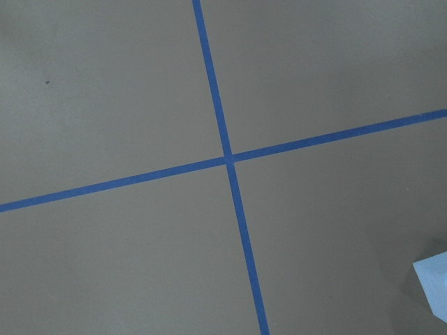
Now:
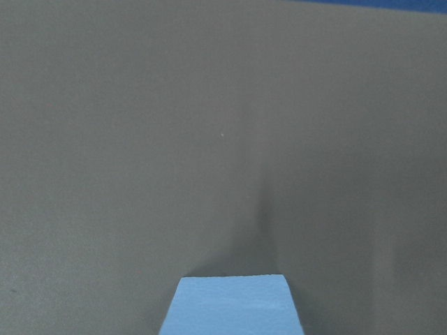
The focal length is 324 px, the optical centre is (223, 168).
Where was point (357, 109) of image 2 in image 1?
out of view
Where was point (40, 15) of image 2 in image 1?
[305, 162]
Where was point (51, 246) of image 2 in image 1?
[341, 268]
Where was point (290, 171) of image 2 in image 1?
[443, 196]
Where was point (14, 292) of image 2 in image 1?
[328, 298]
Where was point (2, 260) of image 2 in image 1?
[318, 283]
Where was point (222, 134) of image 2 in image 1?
[405, 189]
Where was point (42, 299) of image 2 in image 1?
[343, 298]
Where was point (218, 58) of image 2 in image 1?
[391, 157]
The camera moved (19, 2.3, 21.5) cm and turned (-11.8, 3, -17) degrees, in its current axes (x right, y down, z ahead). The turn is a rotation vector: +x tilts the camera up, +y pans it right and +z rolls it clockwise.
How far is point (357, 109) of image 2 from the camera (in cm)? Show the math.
In image 1: out of view, so can't triangulate
Depth by eye ≈ 17.6 cm
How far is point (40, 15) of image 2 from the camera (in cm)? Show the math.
In image 1: (305, 162)
Lens distortion: small
With the camera's turn undone = (305, 162) rotated by (11.8, -3, 17) degrees = (297, 118)
Disparity in x = 297 - 40 = 257 px
Pixels from centre = 297 - 223 = 74 px
Depth = (focal length × move right - pixels from centre × move ahead) / disparity = (324 × 19 - 74 × 21.5) / 257 = (6156 - 1591) / 257 = 4565 / 257 = 17.8 cm
